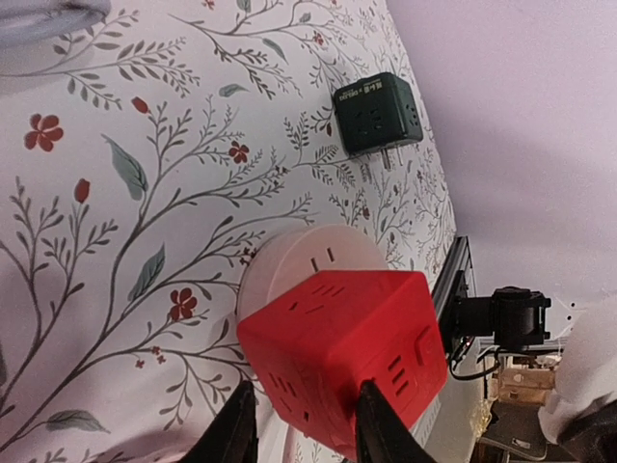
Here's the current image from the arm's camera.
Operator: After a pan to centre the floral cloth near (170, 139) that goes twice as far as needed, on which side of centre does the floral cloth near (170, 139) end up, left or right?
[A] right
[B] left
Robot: [A]
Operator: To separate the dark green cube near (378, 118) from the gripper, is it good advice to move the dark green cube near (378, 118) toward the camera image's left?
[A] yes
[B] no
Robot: [B]
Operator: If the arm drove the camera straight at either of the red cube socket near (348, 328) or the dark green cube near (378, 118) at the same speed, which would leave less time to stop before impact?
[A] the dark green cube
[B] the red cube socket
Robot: [B]
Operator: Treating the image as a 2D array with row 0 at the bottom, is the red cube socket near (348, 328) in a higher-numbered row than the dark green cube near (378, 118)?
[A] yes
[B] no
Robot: [B]
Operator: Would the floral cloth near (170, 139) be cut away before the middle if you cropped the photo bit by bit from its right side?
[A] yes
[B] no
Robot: [B]
